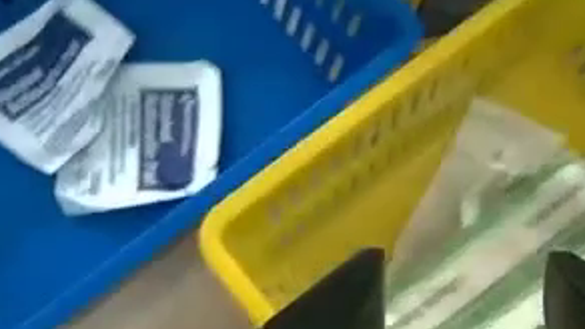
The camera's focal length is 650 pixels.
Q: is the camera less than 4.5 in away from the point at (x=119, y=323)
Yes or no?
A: no
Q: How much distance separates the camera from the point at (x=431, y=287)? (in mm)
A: I'd estimate 178 mm.
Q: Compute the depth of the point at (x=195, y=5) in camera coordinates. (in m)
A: It's about 0.229 m away.
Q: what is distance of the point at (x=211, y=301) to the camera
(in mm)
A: Looks like 204 mm.
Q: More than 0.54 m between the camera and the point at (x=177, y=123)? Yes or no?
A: no
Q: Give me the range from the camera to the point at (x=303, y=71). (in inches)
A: The camera is 8.7 in from the point at (x=303, y=71).
